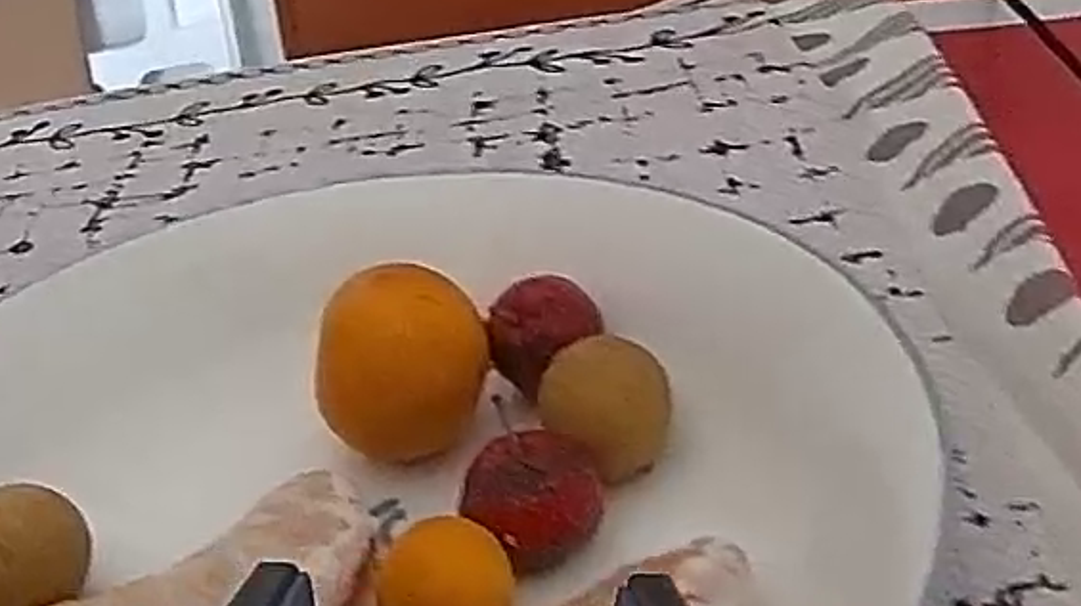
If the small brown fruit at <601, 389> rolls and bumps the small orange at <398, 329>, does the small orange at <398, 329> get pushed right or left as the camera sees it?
left
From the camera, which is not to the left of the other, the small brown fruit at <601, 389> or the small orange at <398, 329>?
the small brown fruit
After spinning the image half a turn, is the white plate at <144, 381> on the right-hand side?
yes
